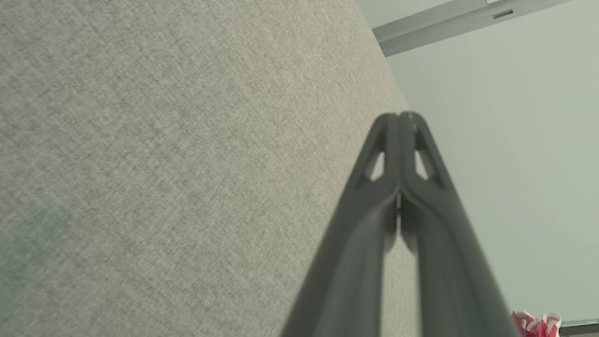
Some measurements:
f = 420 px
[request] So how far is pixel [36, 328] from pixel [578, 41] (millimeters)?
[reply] about 771 mm
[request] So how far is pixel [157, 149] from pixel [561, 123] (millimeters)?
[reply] about 779 mm
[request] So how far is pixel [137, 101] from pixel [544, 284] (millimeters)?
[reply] about 1164 mm
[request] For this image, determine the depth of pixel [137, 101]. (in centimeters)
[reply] about 16.7 cm
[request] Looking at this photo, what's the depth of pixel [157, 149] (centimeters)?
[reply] about 17.2 cm
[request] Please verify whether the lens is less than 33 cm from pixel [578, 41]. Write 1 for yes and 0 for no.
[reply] 0
